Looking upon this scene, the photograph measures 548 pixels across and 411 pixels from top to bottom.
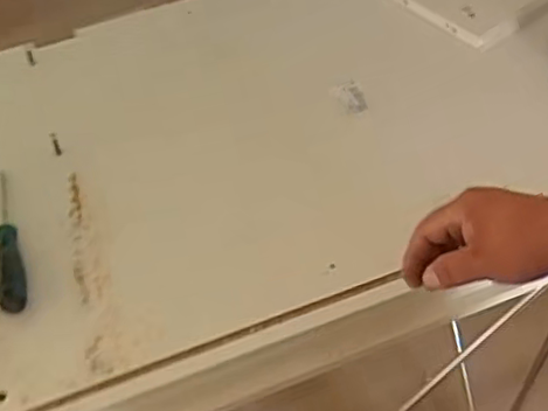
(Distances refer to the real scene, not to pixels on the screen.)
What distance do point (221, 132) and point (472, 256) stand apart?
0.861 metres

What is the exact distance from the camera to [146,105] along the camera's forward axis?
126.2 cm

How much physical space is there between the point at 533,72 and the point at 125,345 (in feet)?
3.662

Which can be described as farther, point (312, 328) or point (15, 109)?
point (15, 109)

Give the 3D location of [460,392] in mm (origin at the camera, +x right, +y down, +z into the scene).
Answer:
(356, 357, 1423)

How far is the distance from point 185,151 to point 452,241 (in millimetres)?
845

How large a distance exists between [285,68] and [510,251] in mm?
781

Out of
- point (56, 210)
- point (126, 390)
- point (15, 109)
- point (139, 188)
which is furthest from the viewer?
point (139, 188)

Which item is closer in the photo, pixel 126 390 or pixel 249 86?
pixel 126 390

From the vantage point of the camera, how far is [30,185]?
90.9 cm

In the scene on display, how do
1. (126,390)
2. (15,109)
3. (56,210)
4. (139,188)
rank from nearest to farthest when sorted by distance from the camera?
(126,390), (56,210), (15,109), (139,188)

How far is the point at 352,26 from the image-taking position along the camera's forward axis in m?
1.336

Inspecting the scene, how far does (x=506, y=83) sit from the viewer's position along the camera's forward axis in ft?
4.870

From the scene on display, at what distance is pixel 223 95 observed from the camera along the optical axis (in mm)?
1281

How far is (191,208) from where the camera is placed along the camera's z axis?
150.2 cm

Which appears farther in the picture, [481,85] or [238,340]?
[481,85]

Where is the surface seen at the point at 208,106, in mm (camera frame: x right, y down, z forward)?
(-117, -176, 1315)

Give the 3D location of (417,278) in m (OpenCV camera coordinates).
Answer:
(0.122, 0.062, 0.634)

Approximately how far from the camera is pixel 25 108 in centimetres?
118.2

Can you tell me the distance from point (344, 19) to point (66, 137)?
52.7 centimetres

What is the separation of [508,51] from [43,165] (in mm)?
955

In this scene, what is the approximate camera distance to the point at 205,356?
2.348ft

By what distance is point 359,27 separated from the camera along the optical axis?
1.343 m
